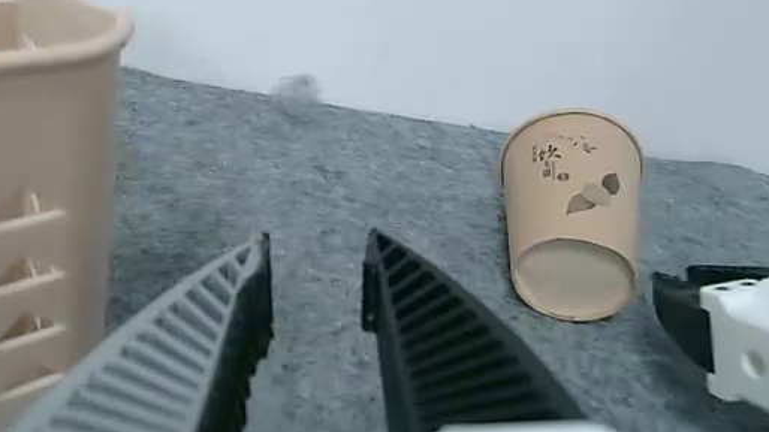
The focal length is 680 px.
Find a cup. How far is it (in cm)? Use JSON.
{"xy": [569, 257], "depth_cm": 26.1}
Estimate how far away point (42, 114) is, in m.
0.115
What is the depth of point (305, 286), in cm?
24.8
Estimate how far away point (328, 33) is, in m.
0.375
